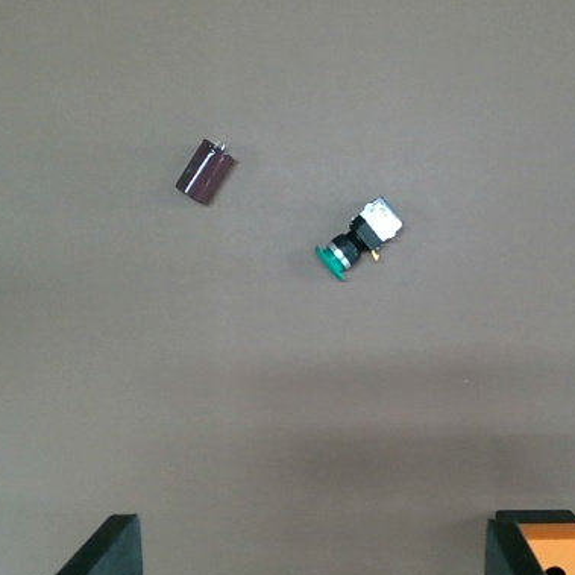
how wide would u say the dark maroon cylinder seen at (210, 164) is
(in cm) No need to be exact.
~3 cm
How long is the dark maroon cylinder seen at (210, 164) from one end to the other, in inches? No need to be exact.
~2 in
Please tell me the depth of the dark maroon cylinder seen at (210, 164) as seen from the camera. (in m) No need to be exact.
~0.52 m
